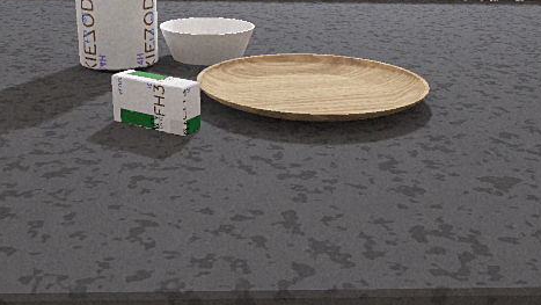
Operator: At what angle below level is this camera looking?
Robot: 22°
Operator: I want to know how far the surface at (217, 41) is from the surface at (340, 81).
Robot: 11.3 centimeters
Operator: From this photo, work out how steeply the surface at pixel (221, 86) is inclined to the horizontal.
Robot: 20°
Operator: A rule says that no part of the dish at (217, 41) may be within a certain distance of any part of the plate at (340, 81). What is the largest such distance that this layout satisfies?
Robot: 2.8 centimeters
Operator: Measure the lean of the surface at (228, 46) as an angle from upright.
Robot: 21°
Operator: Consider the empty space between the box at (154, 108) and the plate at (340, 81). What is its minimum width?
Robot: 2.3 centimeters
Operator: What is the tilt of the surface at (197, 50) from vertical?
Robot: 21°
